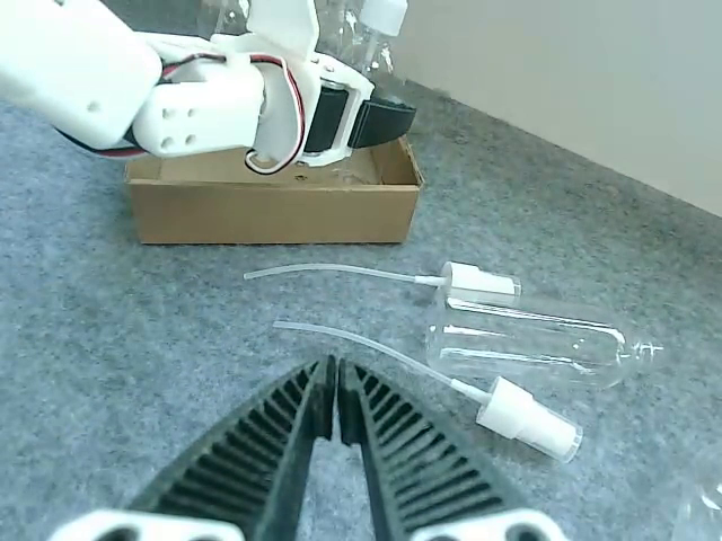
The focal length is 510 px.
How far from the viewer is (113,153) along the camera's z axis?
0.18m

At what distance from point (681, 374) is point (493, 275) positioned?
11.1cm

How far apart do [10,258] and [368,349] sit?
18.4 centimetres

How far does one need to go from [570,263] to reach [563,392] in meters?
0.10

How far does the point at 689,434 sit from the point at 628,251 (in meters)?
0.14

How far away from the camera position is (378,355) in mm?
247

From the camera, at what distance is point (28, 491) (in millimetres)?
179

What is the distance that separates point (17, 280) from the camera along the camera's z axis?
0.806 feet

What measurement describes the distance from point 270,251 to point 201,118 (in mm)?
108

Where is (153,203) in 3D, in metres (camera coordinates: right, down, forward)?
(-0.110, -0.034, 0.255)

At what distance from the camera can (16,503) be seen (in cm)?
17.6

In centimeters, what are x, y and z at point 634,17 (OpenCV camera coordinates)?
(18.7, -18.2, 36.5)

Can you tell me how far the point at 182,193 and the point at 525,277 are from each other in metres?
0.20

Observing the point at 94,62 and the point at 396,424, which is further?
the point at 94,62

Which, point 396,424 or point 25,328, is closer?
point 396,424

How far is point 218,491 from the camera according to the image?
8.3 centimetres

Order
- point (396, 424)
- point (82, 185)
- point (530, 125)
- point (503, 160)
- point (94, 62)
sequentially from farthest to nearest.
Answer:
point (530, 125) → point (503, 160) → point (82, 185) → point (94, 62) → point (396, 424)

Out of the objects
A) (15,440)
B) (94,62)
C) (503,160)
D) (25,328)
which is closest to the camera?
(94,62)

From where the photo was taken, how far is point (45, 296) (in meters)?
0.24

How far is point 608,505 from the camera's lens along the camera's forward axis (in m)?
0.21

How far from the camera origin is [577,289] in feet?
1.01

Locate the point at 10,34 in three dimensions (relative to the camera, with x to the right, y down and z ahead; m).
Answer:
(-0.098, -0.064, 0.136)

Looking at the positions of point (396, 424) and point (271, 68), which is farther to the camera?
point (271, 68)
